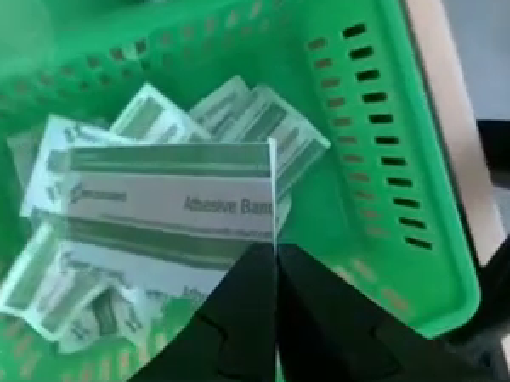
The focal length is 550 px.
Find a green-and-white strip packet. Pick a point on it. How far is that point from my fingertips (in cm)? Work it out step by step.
Where the fingertips would meet: at (277, 264), depth ≈ 10.9 cm
Green-and-white strip packet: at (269, 119), depth ≈ 20.0 cm
Ahead = object depth - fingertip depth = 20.0 - 10.9 = 9.1 cm
Right of the fingertips ≈ 0.6 cm
Down from the fingertips ≈ -3.7 cm
Straight-line distance = √(ahead² + right² + down²) = √(9.1² + 0.6² + (-3.7)²) = 9.8 cm
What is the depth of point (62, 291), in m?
0.185
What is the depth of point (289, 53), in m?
0.201
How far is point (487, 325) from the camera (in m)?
0.185
